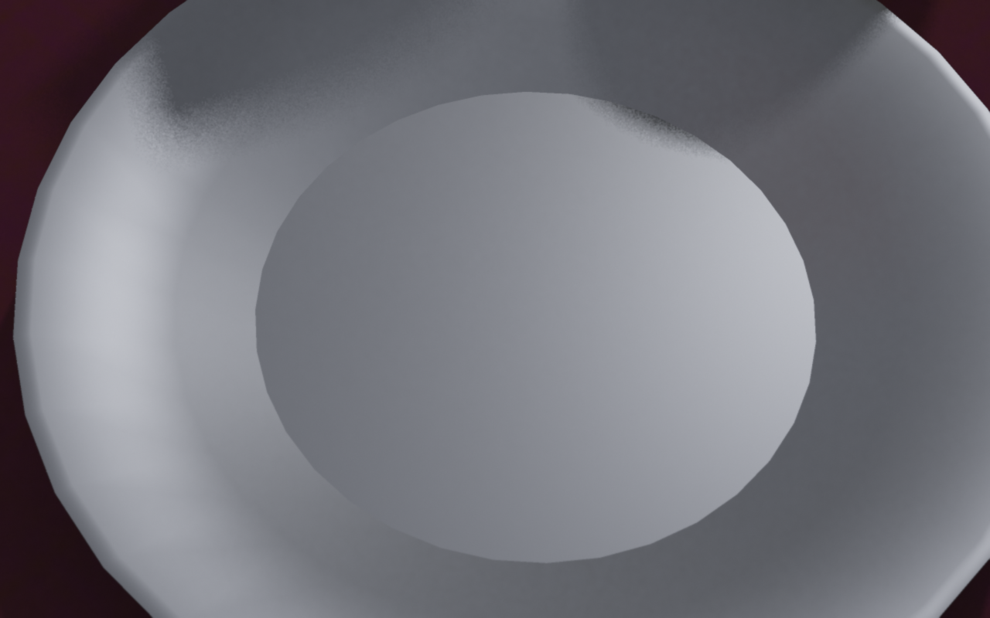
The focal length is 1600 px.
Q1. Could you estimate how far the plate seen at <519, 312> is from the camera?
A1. 29.9 cm

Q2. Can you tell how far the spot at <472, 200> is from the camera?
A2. 31.3 cm

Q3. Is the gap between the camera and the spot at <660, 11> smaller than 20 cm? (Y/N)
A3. N

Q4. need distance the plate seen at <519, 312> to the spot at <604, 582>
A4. 5.7 cm

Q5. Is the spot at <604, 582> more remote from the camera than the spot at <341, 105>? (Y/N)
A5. N

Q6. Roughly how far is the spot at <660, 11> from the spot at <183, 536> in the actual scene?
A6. 14.7 cm

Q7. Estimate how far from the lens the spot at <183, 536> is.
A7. 26.0 cm

